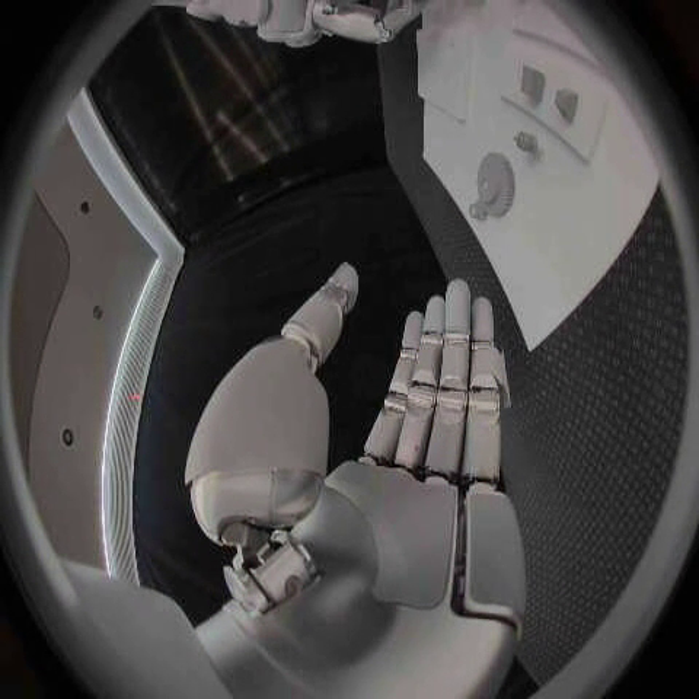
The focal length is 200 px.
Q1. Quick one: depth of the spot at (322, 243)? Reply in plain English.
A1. In this image, the depth of the spot at (322, 243) is roughly 1.047 m.

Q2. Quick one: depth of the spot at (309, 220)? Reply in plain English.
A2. In this image, the depth of the spot at (309, 220) is roughly 1.169 m.

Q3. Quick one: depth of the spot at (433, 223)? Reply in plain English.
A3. In this image, the depth of the spot at (433, 223) is roughly 0.391 m.

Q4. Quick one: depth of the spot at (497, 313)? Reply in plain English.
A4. In this image, the depth of the spot at (497, 313) is roughly 0.237 m.

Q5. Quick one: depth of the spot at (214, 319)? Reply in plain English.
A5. In this image, the depth of the spot at (214, 319) is roughly 1.045 m.

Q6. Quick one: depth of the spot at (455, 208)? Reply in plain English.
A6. In this image, the depth of the spot at (455, 208) is roughly 0.282 m.

